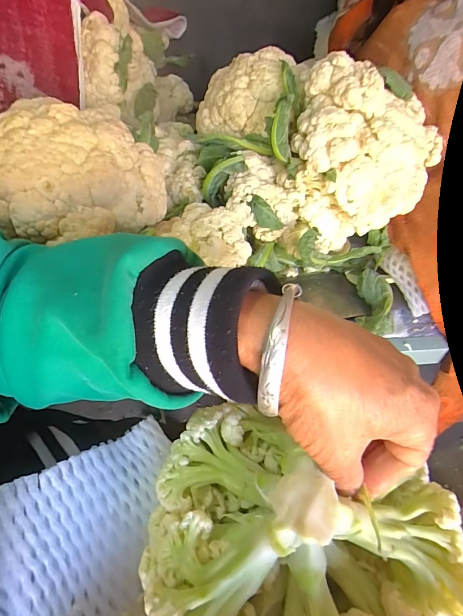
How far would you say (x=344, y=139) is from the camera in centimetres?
35.7

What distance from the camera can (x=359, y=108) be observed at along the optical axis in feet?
1.172

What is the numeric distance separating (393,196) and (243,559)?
377mm

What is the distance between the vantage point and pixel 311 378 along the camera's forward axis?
139 mm

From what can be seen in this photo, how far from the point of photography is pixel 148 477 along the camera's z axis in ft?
0.828

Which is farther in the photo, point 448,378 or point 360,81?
point 448,378

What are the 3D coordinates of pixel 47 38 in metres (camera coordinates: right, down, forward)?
(-0.217, -0.319, 0.405)

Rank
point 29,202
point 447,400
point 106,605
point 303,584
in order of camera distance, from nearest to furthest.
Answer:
point 303,584, point 106,605, point 29,202, point 447,400

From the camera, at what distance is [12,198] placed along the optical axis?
11.65 inches

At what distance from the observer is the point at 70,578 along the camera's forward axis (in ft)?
0.700

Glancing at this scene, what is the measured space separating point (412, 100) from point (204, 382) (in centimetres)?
46.2

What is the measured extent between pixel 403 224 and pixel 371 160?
0.359 ft

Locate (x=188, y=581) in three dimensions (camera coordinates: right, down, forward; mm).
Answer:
(-20, 130, 162)

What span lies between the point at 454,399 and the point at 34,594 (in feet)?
1.717

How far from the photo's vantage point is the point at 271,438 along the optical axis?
8.77 inches

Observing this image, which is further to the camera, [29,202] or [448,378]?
[448,378]

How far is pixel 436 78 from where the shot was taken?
16.81 inches

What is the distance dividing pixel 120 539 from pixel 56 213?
0.265 metres

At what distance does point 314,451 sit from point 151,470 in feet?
0.483

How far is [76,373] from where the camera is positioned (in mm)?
195

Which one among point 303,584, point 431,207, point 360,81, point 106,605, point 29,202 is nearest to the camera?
point 303,584

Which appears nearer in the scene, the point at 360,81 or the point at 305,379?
the point at 305,379

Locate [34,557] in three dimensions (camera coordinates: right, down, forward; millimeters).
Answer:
(-117, 148, 204)
